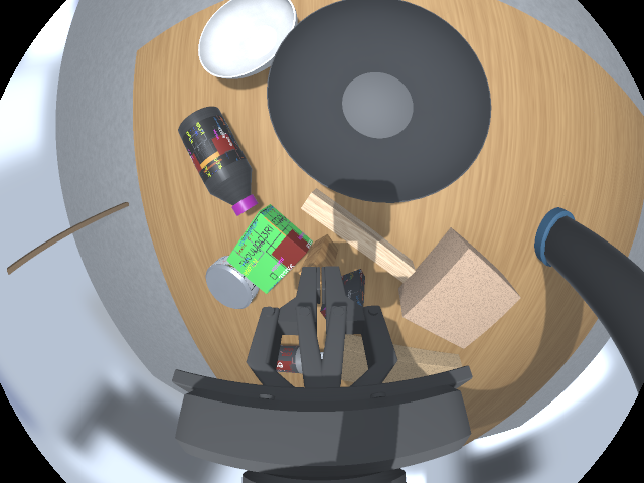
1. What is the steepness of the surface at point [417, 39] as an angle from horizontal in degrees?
52
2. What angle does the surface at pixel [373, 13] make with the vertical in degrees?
25
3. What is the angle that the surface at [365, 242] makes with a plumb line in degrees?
90
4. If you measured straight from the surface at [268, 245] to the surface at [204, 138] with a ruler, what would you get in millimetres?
146
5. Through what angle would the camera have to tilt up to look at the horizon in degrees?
63
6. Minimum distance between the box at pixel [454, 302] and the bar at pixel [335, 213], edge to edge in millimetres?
12
